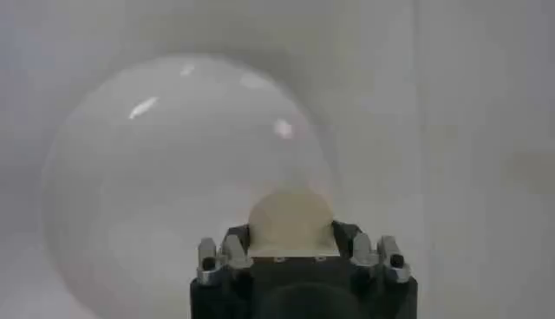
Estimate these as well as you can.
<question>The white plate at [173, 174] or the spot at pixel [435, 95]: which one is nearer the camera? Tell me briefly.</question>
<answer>The white plate at [173, 174], I think.</answer>
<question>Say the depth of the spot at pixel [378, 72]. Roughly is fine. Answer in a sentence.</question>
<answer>The camera is 416 mm from the spot at pixel [378, 72].</answer>
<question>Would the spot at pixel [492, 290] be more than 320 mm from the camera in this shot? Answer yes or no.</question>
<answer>yes</answer>
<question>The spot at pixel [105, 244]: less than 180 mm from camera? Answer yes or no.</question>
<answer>no</answer>
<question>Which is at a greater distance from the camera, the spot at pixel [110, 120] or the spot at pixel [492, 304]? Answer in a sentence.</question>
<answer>It's the spot at pixel [492, 304].</answer>
